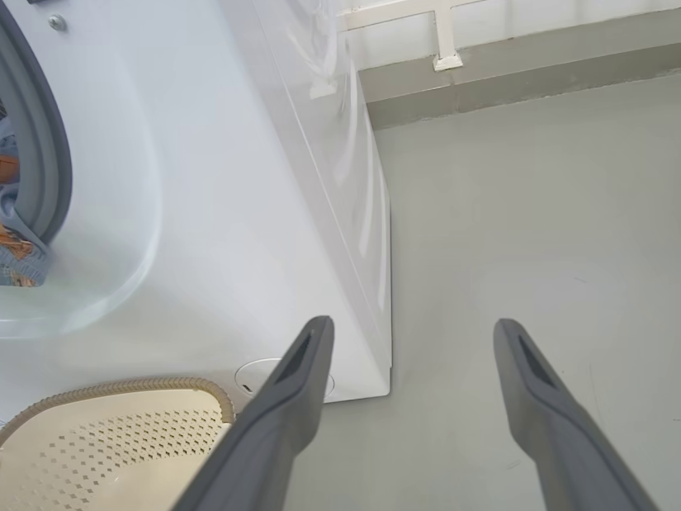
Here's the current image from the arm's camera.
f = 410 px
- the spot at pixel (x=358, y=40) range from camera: 95.5 centimetres
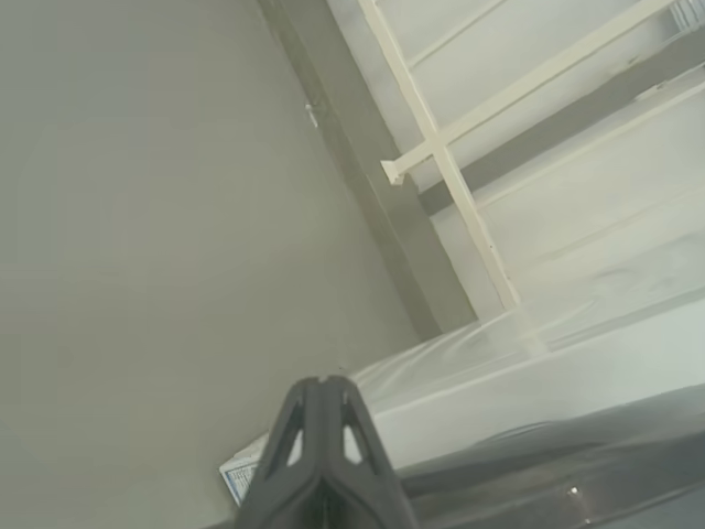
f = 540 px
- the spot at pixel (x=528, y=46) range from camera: 111.2 centimetres
